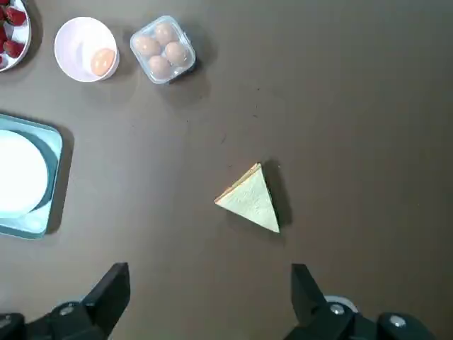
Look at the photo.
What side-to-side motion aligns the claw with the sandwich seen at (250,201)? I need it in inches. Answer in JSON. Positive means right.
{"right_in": 2.1}
